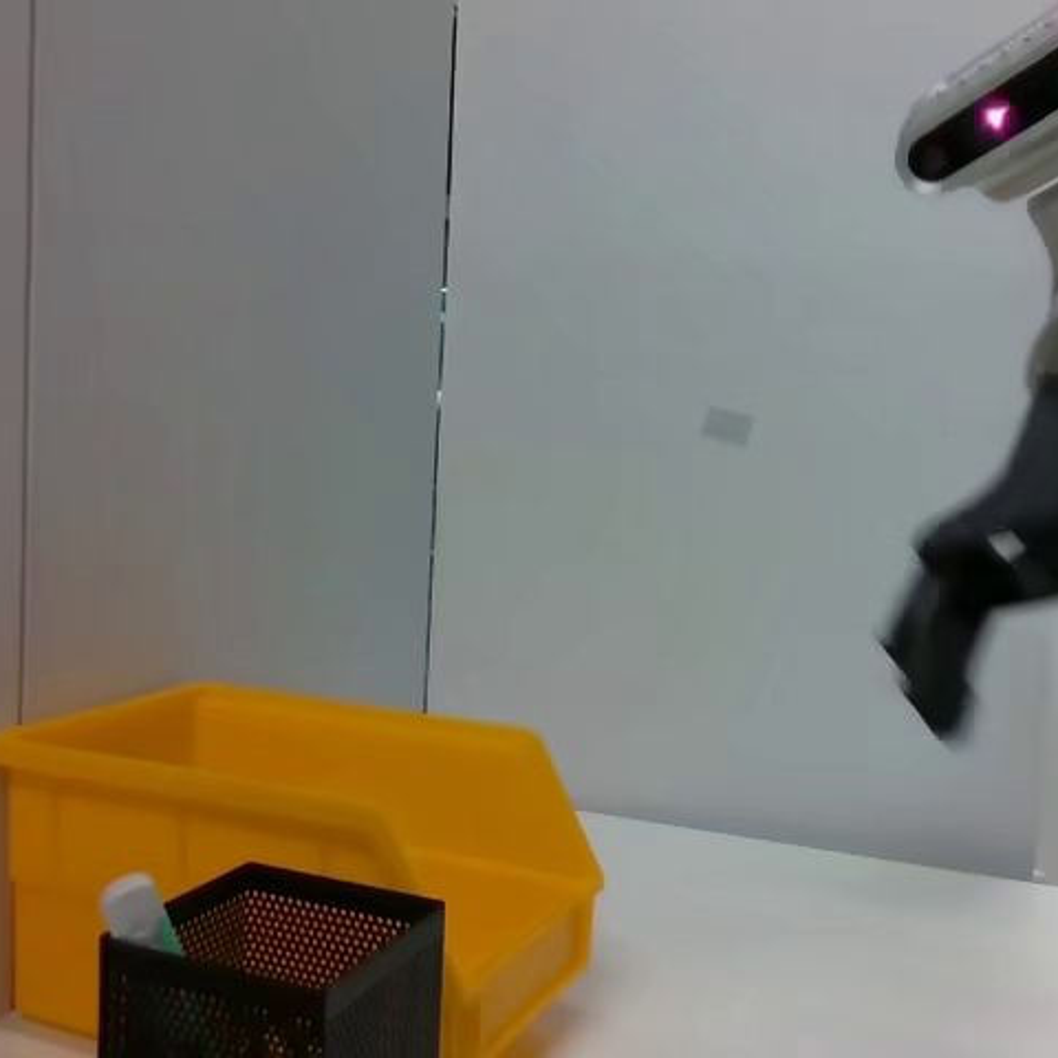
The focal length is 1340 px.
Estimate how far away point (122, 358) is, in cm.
60.2
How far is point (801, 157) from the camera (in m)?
0.83
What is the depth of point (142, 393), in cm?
61.6
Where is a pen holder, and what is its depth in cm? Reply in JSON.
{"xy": [303, 964], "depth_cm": 42.3}
